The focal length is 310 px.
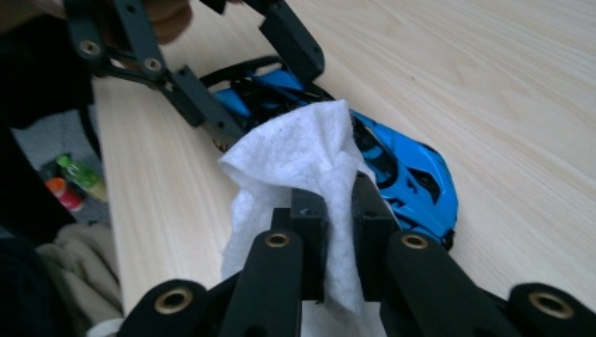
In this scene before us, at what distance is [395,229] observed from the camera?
0.075 meters

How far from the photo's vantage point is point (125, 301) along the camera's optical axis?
0.148 metres

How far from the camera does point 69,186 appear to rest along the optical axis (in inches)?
39.79

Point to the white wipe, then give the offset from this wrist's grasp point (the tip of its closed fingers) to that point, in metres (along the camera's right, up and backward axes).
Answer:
(295,150), offset (-0.009, 0.012, 0.017)

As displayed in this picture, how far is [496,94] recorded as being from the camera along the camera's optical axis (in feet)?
0.625

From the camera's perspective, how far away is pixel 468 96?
193 millimetres

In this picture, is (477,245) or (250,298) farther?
(477,245)

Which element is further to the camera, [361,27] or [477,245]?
[361,27]

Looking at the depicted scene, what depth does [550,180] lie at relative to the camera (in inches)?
5.95

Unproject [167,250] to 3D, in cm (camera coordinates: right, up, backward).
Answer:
(-6.9, -4.4, -16.1)

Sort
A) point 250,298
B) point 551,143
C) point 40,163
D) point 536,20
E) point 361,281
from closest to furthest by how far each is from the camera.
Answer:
point 250,298 < point 361,281 < point 551,143 < point 536,20 < point 40,163

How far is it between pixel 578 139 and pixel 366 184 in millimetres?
149

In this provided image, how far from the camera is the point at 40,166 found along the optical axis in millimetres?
1122

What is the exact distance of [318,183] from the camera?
9.1 cm

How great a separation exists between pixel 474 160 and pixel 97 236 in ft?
1.095

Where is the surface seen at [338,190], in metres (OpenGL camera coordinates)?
(0.012, -0.006, -0.088)

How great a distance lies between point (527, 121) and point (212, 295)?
195mm

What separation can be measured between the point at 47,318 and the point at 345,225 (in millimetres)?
240
